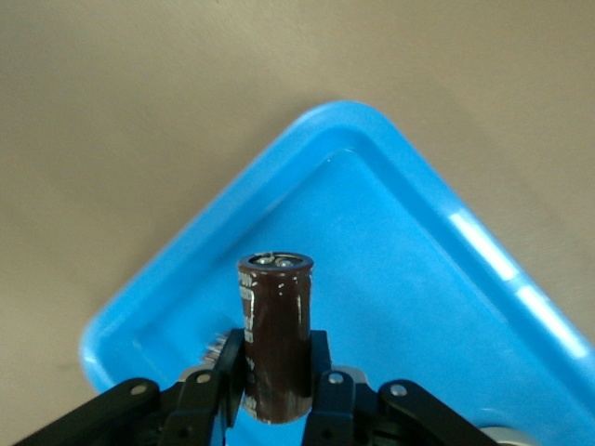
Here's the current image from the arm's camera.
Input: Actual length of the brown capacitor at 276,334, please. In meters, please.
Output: 0.06 m
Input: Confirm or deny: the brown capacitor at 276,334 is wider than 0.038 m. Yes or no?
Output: No
